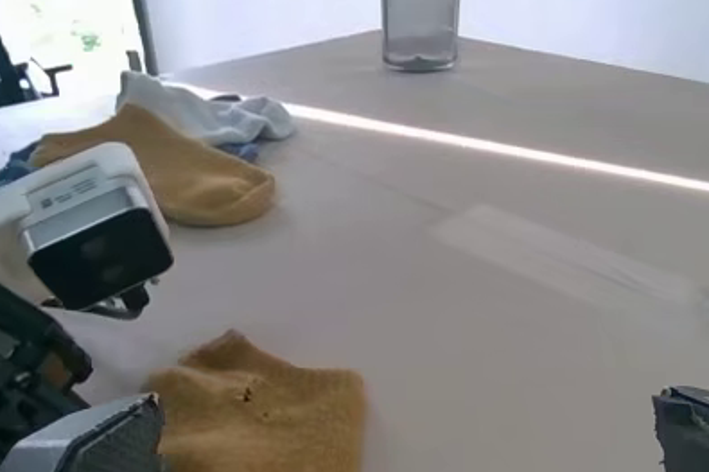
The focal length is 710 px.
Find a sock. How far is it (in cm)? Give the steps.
Position in the image: (219, 122)
Endpoints: (119, 97), (293, 131)
Span in the image = sqrt((293 - 119)^2 + (131 - 97)^2) = 177 px
Physical span: about 13.8 cm
Depth = focal length * physical span / span in the image = 710 * 13.8 / 177 = 55.4 cm
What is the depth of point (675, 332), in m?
0.318
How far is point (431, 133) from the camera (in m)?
0.572
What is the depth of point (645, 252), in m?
0.386
